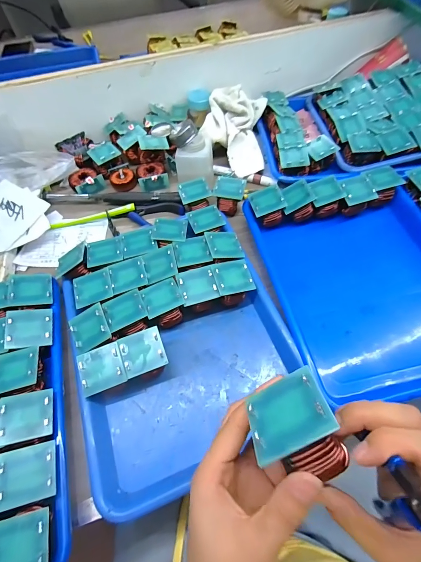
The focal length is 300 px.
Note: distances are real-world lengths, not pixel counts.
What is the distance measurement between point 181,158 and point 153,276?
20.4cm

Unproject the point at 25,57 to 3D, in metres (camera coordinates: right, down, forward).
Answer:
(-0.456, -0.550, 0.730)

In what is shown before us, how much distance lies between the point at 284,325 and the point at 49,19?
1.90 meters

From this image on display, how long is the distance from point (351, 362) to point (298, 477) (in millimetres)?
231

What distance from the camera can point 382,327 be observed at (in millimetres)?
373

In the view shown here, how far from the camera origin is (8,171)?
51.0 cm

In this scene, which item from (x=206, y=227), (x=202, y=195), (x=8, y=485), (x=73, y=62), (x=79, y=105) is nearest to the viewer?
(x=8, y=485)

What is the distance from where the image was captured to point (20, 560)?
23.7 cm

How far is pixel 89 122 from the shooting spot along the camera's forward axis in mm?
562

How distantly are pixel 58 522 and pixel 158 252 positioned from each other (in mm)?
290

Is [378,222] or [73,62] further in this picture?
[73,62]

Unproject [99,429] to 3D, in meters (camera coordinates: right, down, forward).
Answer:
(-0.118, 0.159, 0.316)

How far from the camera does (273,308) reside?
364 millimetres

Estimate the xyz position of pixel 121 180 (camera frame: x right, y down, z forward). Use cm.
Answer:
(-15.7, -17.7, 51.9)

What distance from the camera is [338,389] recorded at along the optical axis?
1.085 ft

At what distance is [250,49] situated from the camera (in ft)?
1.89

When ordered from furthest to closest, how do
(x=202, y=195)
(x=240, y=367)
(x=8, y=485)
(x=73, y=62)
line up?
1. (x=73, y=62)
2. (x=202, y=195)
3. (x=240, y=367)
4. (x=8, y=485)

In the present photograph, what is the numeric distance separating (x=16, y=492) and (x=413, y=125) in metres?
0.72

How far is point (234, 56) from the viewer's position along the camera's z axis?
1.877 feet

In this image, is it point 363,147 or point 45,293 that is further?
point 363,147

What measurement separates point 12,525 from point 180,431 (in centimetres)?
15.8

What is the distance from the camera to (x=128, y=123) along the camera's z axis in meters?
0.55

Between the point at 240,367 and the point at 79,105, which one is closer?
the point at 240,367
